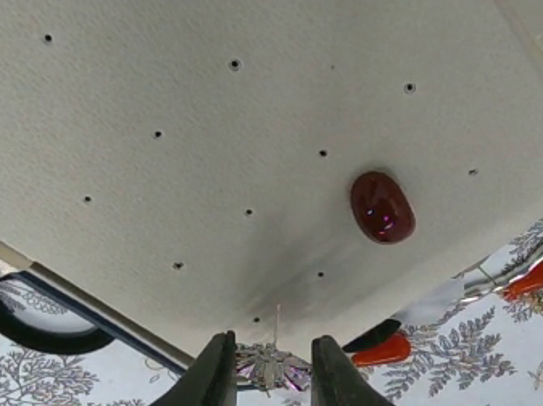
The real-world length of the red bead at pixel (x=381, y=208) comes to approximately 0.6 inches.
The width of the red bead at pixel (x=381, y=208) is 0.4 inches.
